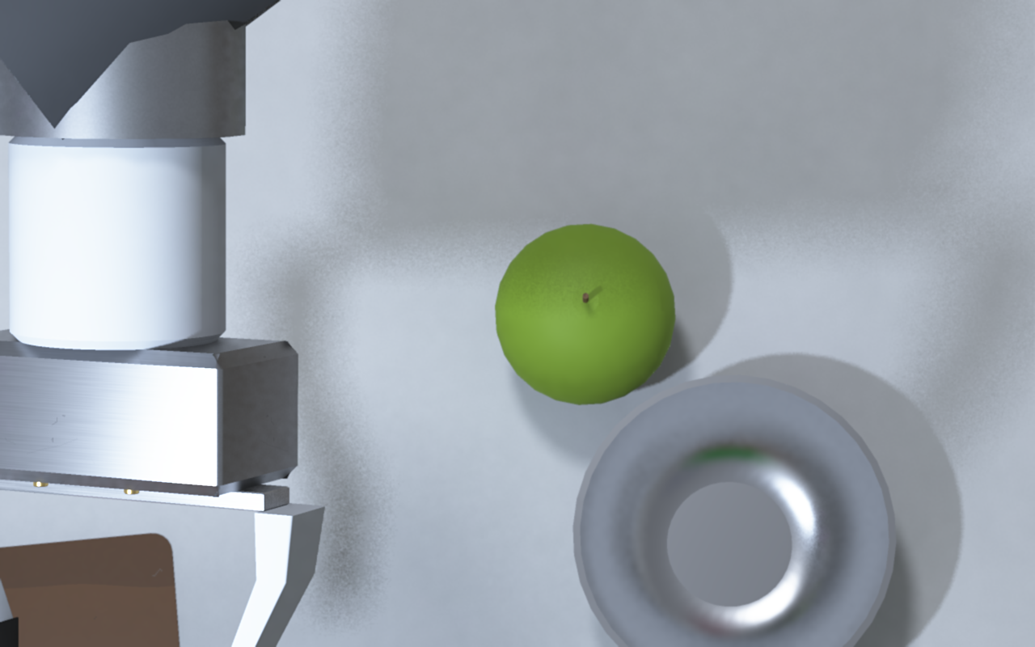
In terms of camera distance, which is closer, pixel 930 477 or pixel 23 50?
pixel 23 50

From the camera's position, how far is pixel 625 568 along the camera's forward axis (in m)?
1.365

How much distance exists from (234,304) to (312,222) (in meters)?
0.050

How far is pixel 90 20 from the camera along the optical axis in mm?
979

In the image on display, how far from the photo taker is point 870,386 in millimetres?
1389

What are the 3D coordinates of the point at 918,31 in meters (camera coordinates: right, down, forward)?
(0.177, -0.129, 1.415)

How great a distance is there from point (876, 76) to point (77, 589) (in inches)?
16.38

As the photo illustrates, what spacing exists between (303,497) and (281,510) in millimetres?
371

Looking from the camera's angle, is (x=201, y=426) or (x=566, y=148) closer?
(x=201, y=426)

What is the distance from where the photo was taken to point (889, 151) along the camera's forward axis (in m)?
1.406

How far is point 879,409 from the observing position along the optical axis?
1.388m

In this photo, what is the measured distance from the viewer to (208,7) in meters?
0.998

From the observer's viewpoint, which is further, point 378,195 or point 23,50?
point 378,195

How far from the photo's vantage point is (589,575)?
133.7 centimetres

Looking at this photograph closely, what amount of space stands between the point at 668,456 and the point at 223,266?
15.10 inches

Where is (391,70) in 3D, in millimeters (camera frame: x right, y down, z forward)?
(-56, -112, 1416)

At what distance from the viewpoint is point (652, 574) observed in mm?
1373
